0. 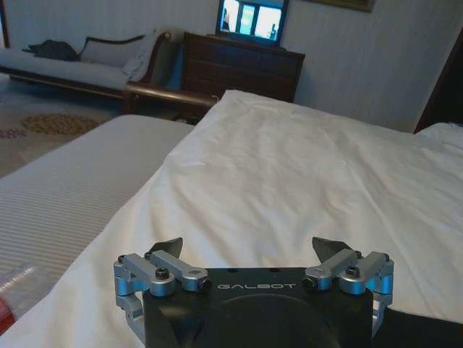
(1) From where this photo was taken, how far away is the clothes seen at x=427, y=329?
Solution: Somewhere near 0.28 meters.
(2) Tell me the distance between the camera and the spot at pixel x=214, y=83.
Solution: Looks like 2.83 meters.
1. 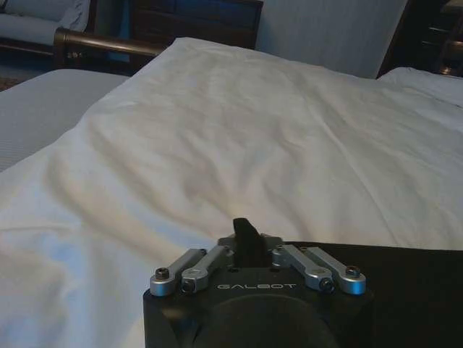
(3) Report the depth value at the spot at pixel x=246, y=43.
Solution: It's about 2.64 meters away.
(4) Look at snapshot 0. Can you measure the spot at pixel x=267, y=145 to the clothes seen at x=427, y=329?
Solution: My estimate is 0.54 meters.
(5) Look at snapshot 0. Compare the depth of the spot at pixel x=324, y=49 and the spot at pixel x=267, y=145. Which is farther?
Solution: The spot at pixel x=324, y=49, it's more distant.
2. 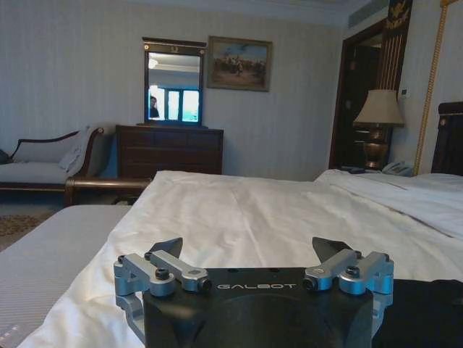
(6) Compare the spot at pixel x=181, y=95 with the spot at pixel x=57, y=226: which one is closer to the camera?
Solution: It's the spot at pixel x=57, y=226.
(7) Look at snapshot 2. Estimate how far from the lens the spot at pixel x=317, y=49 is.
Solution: Close to 3.68 meters.
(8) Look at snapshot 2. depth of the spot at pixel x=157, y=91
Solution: It's about 3.44 meters away.
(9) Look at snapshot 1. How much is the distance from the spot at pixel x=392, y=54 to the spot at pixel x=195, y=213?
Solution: About 3.63 meters apart.
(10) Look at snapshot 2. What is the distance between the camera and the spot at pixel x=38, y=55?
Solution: The depth is 3.19 meters.
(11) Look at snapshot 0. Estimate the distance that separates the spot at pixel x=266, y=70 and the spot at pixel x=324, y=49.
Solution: It's about 0.82 meters.
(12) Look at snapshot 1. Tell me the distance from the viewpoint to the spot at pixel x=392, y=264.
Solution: Depth: 0.24 meters.
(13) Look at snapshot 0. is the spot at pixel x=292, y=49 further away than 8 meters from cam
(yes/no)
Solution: No.
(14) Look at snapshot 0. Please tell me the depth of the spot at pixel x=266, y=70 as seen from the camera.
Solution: The depth is 2.74 meters.
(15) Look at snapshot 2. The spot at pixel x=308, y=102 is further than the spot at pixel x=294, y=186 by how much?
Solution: Roughly 2.17 meters.
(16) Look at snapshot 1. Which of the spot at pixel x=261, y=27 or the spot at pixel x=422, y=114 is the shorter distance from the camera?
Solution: The spot at pixel x=422, y=114 sits closer.
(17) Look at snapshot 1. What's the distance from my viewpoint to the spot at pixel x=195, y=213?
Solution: The depth is 0.25 meters.
